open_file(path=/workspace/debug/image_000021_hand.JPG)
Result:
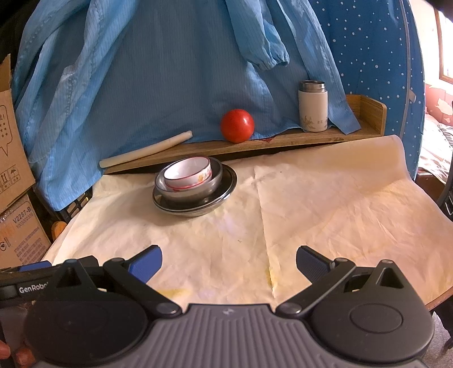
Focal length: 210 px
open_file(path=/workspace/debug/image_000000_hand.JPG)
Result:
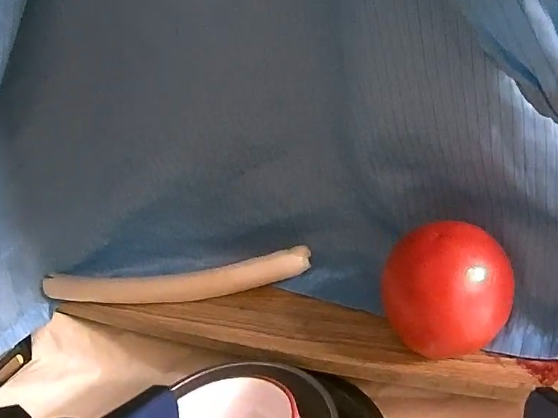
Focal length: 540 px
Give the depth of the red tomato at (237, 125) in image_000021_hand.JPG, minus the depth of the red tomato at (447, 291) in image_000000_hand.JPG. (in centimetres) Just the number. 13.7
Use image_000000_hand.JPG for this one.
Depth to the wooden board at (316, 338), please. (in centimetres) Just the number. 31.3
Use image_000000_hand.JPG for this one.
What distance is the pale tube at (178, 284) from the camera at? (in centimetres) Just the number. 36.1
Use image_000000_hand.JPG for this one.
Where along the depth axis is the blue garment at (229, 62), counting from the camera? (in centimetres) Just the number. 30.2
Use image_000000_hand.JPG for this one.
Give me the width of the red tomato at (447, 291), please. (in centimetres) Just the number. 6.8
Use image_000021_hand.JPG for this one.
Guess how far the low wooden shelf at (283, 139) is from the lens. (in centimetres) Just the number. 40.3
